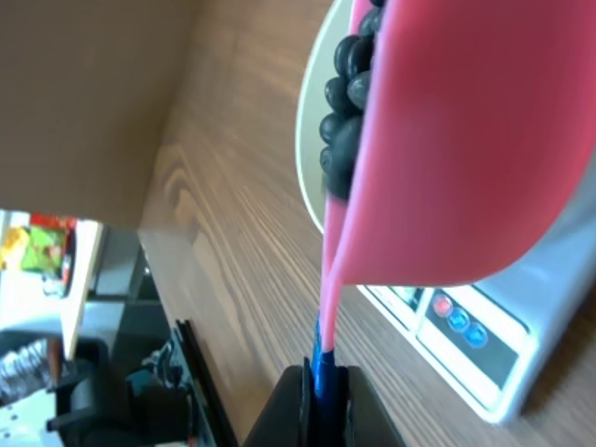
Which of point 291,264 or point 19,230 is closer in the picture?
point 291,264

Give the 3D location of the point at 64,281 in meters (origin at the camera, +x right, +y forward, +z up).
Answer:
(-1.140, 2.409, -0.280)

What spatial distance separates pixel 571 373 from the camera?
231mm

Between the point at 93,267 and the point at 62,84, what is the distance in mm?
1681

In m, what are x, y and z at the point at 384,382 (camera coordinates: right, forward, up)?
(0.063, 0.344, -0.115)

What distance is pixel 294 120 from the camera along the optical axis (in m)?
0.506

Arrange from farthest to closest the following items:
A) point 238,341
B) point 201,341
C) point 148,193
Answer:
1. point 148,193
2. point 201,341
3. point 238,341

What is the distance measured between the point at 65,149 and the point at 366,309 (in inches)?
29.45

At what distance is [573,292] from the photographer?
21.6cm

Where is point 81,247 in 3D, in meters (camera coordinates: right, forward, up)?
(-0.987, 2.253, -0.107)

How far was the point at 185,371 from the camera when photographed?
24.27 inches

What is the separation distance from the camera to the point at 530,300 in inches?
9.03

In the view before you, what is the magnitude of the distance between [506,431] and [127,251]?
235.9 cm

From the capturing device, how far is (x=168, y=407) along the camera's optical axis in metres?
0.553

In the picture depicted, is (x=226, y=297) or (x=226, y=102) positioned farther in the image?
(x=226, y=102)

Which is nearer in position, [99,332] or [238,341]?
[238,341]

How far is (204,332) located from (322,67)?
18.04 inches

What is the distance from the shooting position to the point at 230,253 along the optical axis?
606mm

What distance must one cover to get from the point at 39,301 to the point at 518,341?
2.900 metres

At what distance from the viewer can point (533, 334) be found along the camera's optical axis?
0.744ft

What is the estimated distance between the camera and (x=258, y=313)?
520mm

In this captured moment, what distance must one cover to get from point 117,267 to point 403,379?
232.7 centimetres

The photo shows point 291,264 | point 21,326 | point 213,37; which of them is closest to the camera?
point 291,264
